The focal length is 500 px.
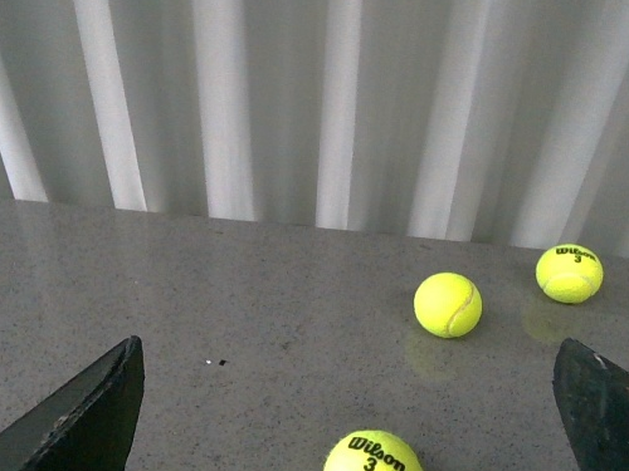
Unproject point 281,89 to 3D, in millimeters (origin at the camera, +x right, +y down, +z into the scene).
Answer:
(-42, -183, 638)

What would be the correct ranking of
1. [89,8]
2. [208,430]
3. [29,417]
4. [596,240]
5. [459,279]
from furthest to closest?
1. [596,240]
2. [89,8]
3. [459,279]
4. [208,430]
5. [29,417]

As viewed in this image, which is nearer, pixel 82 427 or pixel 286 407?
pixel 82 427

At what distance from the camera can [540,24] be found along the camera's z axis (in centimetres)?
56.7

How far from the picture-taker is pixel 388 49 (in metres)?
0.591

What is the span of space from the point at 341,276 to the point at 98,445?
1.774ft

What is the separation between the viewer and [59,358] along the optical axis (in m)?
0.469

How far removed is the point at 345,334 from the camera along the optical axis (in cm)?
52.1

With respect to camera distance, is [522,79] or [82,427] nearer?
[82,427]

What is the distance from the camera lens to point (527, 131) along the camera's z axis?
2.086 ft

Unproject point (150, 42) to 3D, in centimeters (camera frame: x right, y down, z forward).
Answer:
(-20.4, -24.1, 62.4)

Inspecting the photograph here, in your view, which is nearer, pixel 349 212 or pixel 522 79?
pixel 522 79

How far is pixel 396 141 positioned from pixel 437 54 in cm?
11.5

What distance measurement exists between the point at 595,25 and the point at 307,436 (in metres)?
0.526

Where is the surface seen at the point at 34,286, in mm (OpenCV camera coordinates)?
(-324, 59, 565)

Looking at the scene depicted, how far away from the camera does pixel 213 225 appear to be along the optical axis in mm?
718

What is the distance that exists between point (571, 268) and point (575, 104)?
0.639ft

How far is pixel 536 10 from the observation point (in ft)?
1.831

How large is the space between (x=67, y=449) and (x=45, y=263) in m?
0.618

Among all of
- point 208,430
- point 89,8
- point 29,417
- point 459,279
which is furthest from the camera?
point 89,8

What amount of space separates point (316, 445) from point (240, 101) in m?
0.420

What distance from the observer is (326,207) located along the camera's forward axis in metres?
0.707

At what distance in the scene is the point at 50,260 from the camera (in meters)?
0.617
